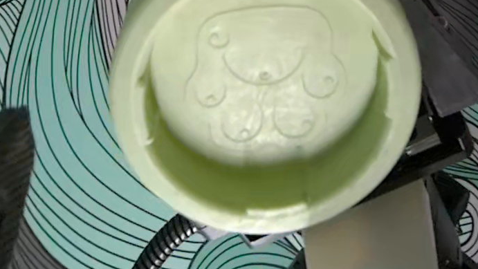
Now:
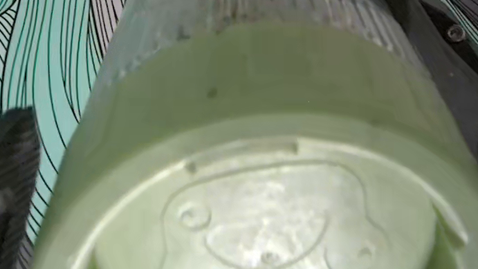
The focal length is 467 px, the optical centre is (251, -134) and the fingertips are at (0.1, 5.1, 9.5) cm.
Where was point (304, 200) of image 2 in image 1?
[290, 34]
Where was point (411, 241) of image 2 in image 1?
[361, 76]
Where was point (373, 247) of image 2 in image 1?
[334, 75]
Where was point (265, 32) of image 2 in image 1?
out of view
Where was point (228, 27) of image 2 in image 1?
out of view
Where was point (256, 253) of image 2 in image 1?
[257, 71]
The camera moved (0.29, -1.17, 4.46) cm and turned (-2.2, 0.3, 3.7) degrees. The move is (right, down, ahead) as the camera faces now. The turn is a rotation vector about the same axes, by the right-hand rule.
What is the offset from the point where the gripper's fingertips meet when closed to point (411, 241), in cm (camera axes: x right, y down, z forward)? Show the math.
Same point in image 1: (361, 76)
Lens distortion: small
With the camera's turn undone = (361, 76) rotated by (2.2, -0.3, -3.7) degrees = (369, 47)
Parallax in y = 47 - 241 = -194 px
Pixels from centre = 47 - (-134) = 181 px
Depth = (focal length * move down - pixels from centre * move ahead) / parallax = (467 * (-1.17) - 181 * 4.46) / (-194) = (-546.39 - 807.26) / (-194) = -1353.65 / (-194) = 7.0 cm
Right of the camera ≈ 2.4 cm
Down from the camera ≈ 5.2 cm
Offset = (right, down, depth) - fingertips = (2.4, 5.2, 7.0) - (0.1, 5.1, 9.5) = (2.3, 0.1, -2.5) cm
Between the fingers? maybe
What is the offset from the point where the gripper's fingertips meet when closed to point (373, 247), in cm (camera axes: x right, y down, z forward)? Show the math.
Same point in image 1: (334, 75)
Lens distortion: small
With the camera's turn undone = (334, 75) rotated by (2.2, -0.3, -3.7) degrees = (343, 48)
Parallax in y = 48 - 247 = -199 px
Pixels from centre = 48 - (-134) = 182 px
Depth = (focal length * move down - pixels from centre * move ahead) / parallax = (467 * (-1.17) - 182 * 4.46) / (-199) = (-546.39 - 811.72) / (-199) = -1358.11 / (-199) = 6.8 cm
Right of the camera ≈ 1.8 cm
Down from the camera ≈ 5.2 cm
Offset = (right, down, depth) - fingertips = (1.8, 5.2, 6.8) - (0.1, 5.1, 9.5) = (1.7, 0.1, -2.7) cm
Between the fingers? maybe
